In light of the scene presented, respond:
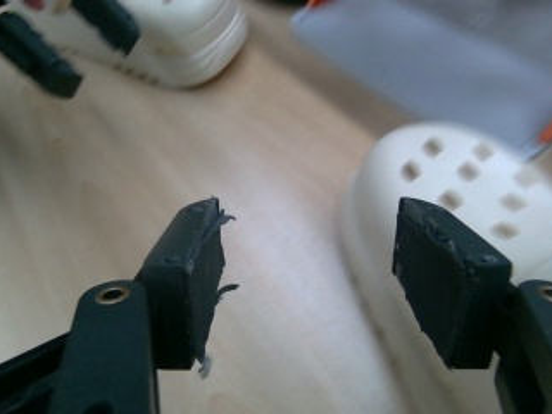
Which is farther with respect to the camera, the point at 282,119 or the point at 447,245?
the point at 282,119

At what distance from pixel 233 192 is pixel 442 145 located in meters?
0.133

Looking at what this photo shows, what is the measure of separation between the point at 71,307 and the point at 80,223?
5.9 centimetres

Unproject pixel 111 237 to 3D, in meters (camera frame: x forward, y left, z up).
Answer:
(0.240, 0.105, -0.019)

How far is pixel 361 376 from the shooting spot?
18.2cm

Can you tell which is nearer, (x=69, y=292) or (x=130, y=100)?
(x=69, y=292)

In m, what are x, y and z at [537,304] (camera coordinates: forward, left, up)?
(0.063, -0.044, -0.017)

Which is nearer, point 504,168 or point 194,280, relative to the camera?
point 194,280

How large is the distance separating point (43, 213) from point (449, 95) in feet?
0.986

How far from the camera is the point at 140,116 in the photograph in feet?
0.996

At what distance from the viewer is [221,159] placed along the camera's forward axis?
0.270 m

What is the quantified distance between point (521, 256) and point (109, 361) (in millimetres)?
137

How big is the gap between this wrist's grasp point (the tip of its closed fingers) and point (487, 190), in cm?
9.4

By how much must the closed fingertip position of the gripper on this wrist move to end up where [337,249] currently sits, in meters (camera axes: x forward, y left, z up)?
(0.110, -0.027, -0.019)

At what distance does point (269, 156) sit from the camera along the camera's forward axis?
0.881 ft

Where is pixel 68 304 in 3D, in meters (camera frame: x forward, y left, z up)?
(0.216, 0.120, -0.056)

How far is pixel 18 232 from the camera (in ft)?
0.816

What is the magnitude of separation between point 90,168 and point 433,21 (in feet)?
1.034

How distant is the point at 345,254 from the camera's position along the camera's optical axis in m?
0.220

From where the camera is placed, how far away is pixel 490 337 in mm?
72

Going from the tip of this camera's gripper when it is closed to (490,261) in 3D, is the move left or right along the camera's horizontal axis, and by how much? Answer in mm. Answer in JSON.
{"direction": "right", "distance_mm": 30}

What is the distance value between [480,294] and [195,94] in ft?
0.948

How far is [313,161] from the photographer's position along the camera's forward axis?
0.263 metres

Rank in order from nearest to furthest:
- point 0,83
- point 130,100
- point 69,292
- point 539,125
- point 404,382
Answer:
point 404,382
point 69,292
point 539,125
point 130,100
point 0,83

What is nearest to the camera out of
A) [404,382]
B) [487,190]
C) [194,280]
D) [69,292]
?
[194,280]

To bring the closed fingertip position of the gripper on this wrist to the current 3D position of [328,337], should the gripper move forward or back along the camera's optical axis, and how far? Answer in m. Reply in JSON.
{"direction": "forward", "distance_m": 0.082}

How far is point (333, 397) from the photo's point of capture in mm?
178
